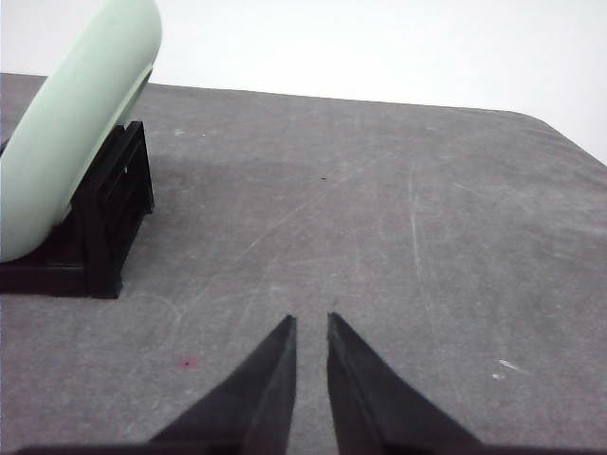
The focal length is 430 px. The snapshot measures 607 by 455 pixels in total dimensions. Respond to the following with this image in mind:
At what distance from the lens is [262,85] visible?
67.8 cm

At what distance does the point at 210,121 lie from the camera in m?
0.566

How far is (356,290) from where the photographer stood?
313mm

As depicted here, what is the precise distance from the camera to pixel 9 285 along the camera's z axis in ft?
0.904

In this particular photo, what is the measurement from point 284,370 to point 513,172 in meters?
0.498

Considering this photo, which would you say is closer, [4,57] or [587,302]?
[587,302]

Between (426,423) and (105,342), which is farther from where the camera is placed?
(105,342)

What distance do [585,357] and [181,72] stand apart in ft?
2.069

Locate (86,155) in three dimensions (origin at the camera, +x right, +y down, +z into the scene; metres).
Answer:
(-0.116, -0.036, 0.222)

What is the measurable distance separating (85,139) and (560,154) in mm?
586

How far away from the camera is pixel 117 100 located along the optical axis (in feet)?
0.735

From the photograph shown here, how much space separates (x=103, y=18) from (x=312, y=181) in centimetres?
26.9

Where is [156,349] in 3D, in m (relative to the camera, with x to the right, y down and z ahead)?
(-0.092, 0.073, 0.254)

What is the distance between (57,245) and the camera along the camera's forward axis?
0.906 ft

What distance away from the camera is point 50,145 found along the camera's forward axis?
19.9 cm

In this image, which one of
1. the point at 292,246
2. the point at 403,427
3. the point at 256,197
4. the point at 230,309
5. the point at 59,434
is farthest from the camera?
the point at 256,197

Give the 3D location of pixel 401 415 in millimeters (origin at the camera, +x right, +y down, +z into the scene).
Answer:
(15, 32, 73)

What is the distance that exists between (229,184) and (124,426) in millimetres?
257

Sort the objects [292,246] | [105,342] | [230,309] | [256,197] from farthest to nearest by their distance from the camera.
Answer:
1. [256,197]
2. [292,246]
3. [230,309]
4. [105,342]

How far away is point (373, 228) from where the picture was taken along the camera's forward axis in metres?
0.384

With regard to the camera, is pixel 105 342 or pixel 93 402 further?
pixel 105 342

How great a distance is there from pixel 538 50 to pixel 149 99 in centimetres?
57.9

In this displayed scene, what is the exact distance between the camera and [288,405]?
0.102m
